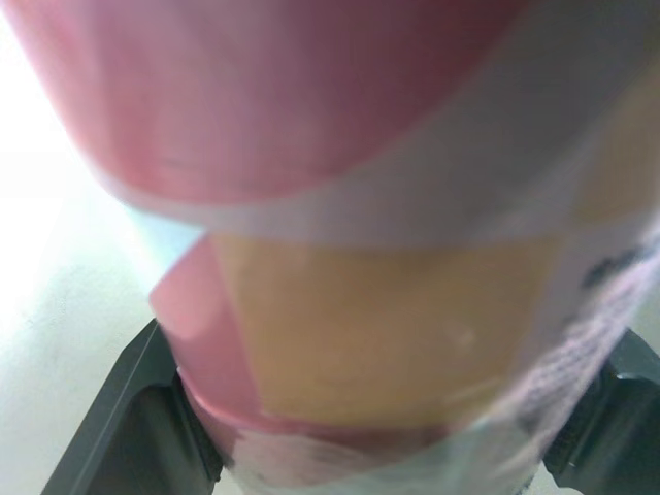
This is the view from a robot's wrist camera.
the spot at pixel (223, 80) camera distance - 5 centimeters
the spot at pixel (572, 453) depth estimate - 6 centimeters
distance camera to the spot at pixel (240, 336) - 6 centimeters
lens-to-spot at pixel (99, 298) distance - 12 centimeters
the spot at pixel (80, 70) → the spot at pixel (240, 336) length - 5 centimeters
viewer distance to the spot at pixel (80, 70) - 6 centimeters
